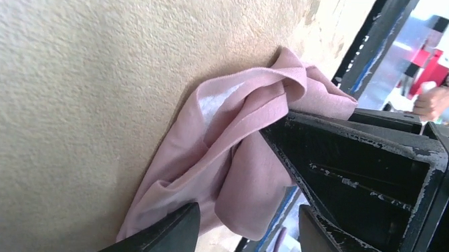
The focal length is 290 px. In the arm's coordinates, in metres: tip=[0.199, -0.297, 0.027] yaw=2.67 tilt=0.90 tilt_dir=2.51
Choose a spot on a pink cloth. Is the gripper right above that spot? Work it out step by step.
Pink cloth: pixel (206, 165)
Where the gripper would land: (246, 208)
Gap right in the image ≈ -0.009 m
Gap up in the image ≈ 0.040 m
Image right, in the arm's axes = (cos(yaw), sin(yaw)) = (cos(2.67), sin(2.67)) = (-0.891, 0.454)
Image up, in the arm's axes = (-sin(yaw), cos(yaw)) = (-0.454, -0.891)
Move = gap right · image right + gap up · image up = -0.009 · (-0.891, 0.454) + 0.040 · (-0.454, -0.891) = (-0.010, -0.040) m
New position = tip + move = (0.199, -0.297) + (-0.010, -0.040) = (0.189, -0.337) m
Distance to move = √((-0.010)² + (-0.040)²) = 0.041 m
Lined up (within 0.02 m)? 0.041 ≥ 0.02, so no
